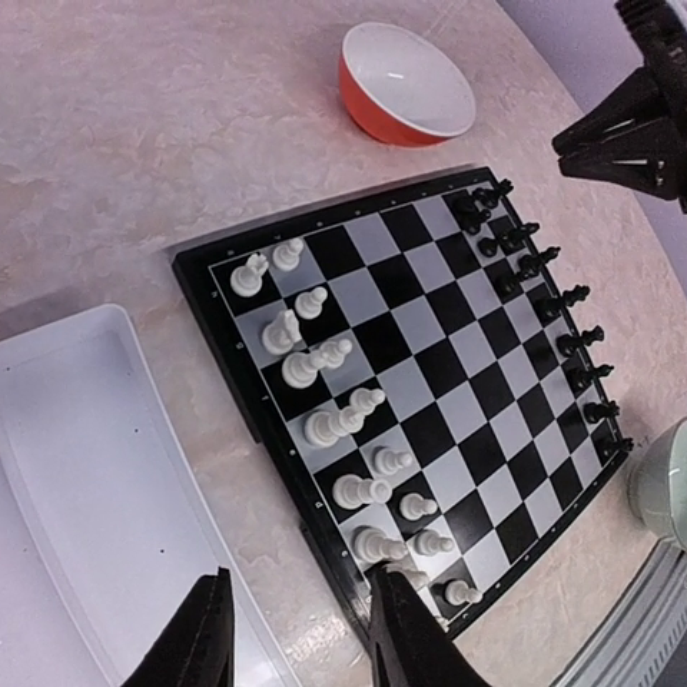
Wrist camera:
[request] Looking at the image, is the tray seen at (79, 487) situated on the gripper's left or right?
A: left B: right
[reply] A
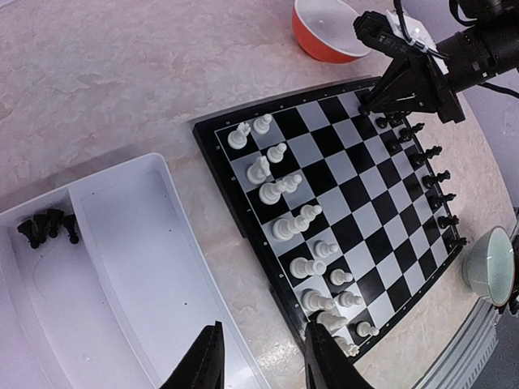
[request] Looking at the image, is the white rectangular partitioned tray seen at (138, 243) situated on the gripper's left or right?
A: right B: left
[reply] B
